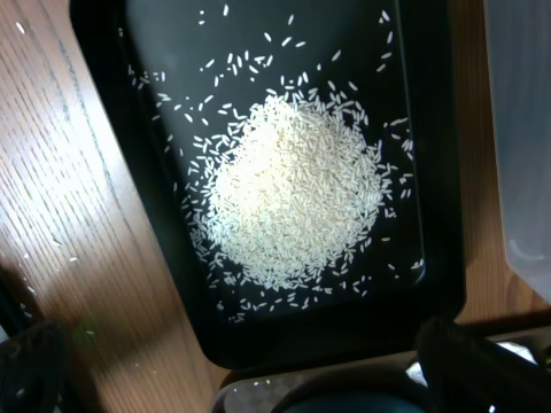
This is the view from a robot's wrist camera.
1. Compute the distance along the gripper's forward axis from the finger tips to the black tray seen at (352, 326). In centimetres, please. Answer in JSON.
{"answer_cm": 14.7}
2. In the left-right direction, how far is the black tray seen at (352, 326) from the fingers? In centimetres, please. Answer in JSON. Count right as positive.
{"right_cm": 8.9}
